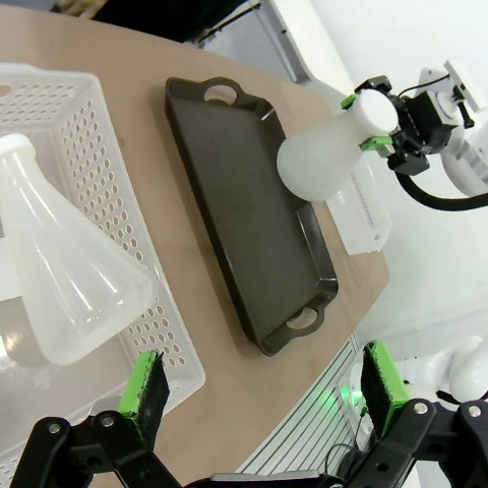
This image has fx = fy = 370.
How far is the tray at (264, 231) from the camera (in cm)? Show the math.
True size: about 40.3 cm
Edges: (210, 79), (301, 336)
Apparent size = sqrt((301 - 210)^2 + (336 - 79)^2) = 273 px
Distance = focal length * true size / apparent size = 370 * 40.3 / 273 = 54.6 cm
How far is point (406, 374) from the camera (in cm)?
88.6
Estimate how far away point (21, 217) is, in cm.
22.7
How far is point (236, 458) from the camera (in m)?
0.39
